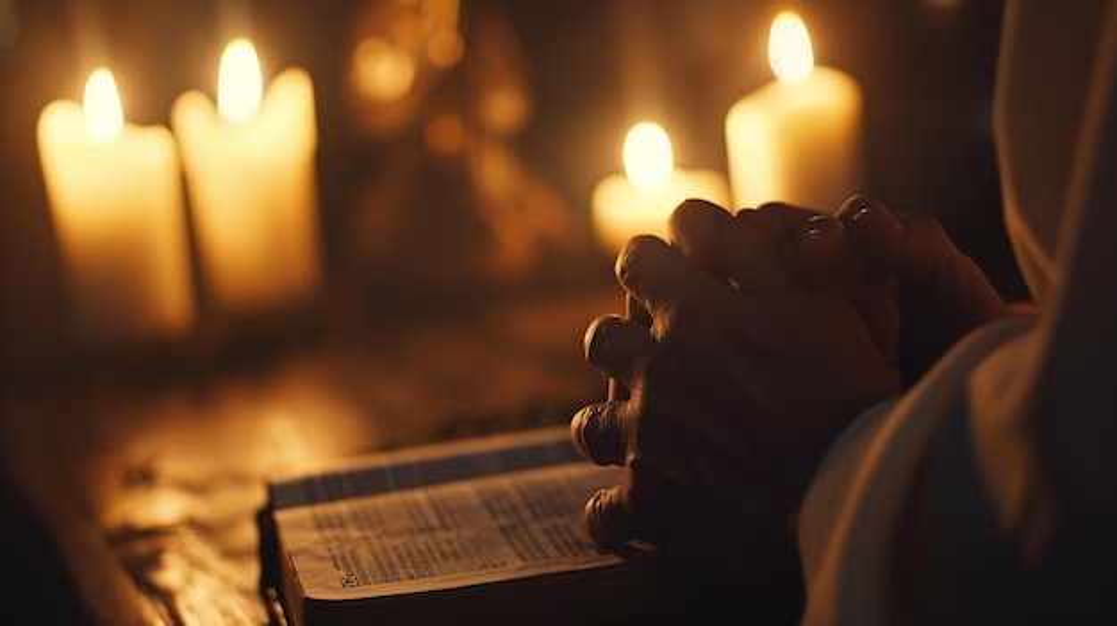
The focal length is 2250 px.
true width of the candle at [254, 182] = 5.6 centimeters.
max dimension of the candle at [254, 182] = 12.0 centimeters.
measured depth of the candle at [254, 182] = 99.9 centimeters.
